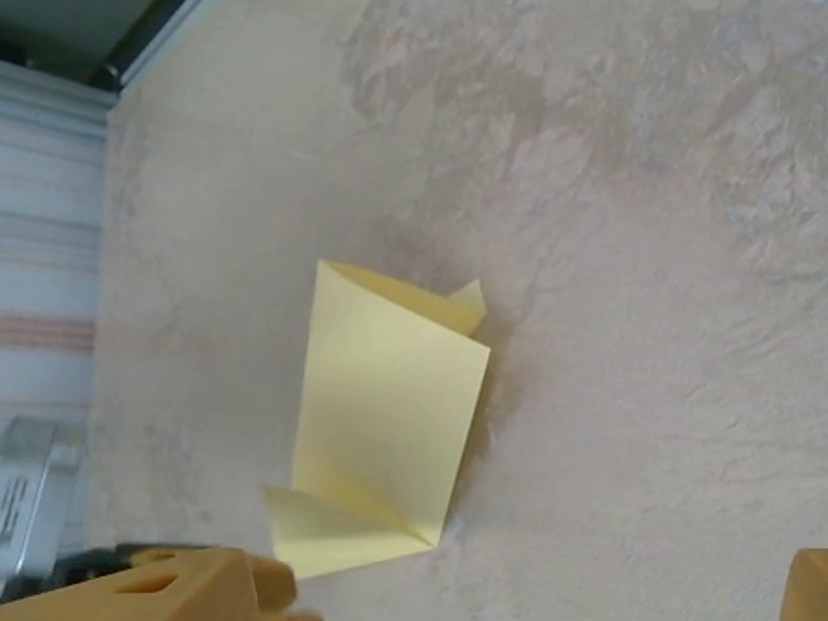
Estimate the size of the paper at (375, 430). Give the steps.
True span: about 13.7 cm
Opposite edges: (344, 568), (409, 285)
Span in the image = sqrt((409 - 344)^2 + (568 - 285)^2) = 290 px
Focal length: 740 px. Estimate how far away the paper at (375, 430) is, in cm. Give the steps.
Distance from the camera = focal length * true span / span in the image = 740 * 13.7 / 290 = 35.0 cm
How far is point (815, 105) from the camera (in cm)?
22.3
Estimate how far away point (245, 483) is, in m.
0.46
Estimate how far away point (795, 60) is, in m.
0.23
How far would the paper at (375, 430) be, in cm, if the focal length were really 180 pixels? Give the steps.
Distance from the camera = focal length * true span / span in the image = 180 * 13.7 / 290 = 8.5 cm
